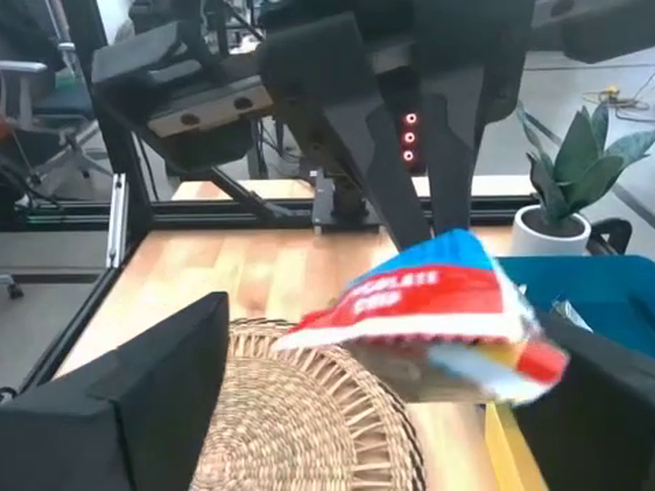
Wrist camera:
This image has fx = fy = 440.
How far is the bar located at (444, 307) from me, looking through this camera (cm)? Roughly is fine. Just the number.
7
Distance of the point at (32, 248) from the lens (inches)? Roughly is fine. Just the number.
90
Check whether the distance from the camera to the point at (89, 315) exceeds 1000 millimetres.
No.
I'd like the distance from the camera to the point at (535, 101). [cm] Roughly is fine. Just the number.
397
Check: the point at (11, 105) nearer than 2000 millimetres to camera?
No.
